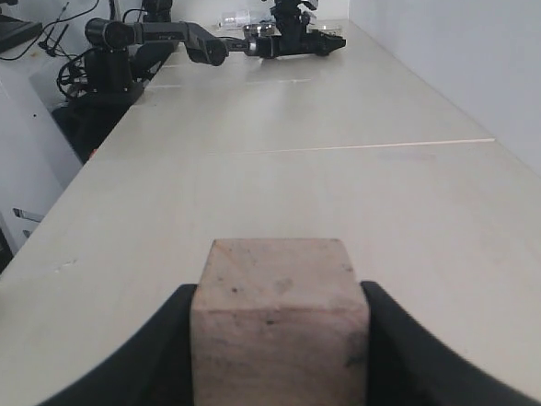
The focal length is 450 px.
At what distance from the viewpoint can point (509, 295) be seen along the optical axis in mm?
438

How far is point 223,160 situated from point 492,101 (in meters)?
0.450

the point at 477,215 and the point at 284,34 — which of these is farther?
the point at 284,34

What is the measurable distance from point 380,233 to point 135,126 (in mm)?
563

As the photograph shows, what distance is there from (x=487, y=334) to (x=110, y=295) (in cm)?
35.9

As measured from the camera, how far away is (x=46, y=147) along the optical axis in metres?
1.348

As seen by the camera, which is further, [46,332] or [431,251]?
[431,251]

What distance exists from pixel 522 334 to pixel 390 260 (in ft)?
0.457

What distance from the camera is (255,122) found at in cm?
87.2

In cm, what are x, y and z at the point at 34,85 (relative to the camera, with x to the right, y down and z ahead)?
(-68.9, -34.5, 133.3)

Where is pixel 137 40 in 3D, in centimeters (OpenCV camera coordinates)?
(-32.3, -39.4, 110.2)

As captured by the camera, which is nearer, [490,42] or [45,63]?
[490,42]

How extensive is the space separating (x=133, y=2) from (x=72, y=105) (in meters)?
0.641

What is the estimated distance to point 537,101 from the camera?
62.3 cm

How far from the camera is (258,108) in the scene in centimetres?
94.4

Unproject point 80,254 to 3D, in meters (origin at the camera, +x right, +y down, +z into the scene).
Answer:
(-0.221, 0.060, 0.535)

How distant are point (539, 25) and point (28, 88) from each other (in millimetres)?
1241

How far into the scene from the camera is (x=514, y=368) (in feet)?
1.208

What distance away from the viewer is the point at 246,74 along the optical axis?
1.181 meters

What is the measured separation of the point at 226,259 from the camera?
11.8 cm

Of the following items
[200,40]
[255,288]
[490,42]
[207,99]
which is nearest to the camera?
[255,288]

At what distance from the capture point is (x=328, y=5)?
169.4 cm

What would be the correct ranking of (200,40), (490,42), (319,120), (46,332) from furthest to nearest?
(200,40) → (319,120) → (490,42) → (46,332)
